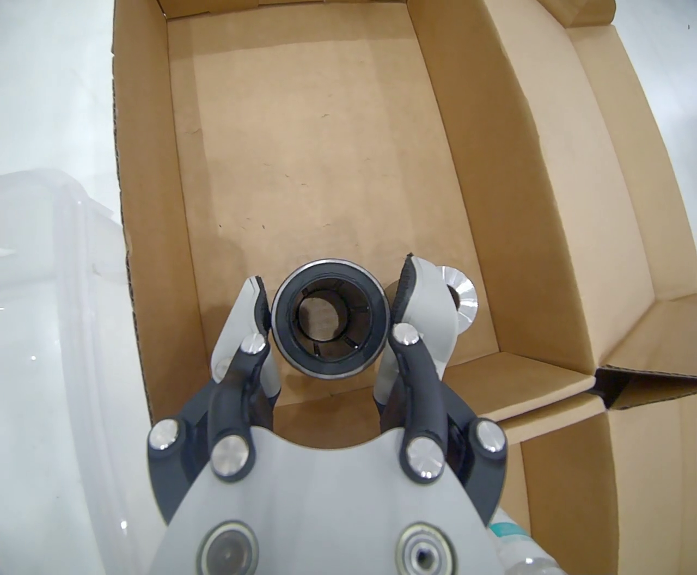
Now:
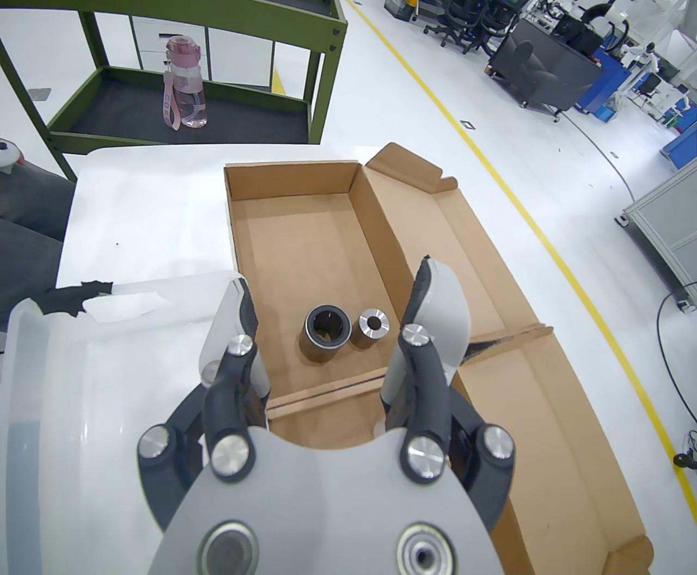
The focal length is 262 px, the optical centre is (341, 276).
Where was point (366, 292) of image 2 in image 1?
[426, 216]
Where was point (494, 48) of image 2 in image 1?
out of view
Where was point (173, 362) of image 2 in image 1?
[65, 339]
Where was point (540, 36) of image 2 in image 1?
out of view
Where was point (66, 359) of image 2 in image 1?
out of view
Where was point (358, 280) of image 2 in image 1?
[412, 192]
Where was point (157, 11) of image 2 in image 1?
out of view
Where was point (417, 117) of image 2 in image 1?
out of view
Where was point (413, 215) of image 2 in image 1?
[545, 53]
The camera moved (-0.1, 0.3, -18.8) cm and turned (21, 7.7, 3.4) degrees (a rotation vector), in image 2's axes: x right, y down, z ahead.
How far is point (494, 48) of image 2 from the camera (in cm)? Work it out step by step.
Same point in image 1: out of view, so can't triangulate
Depth by eye ≈ 324.7 cm
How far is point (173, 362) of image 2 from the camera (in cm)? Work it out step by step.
Same point in image 1: (65, 339)
Lens distortion: too large to triangulate
Depth by eye ≈ 29.6 cm
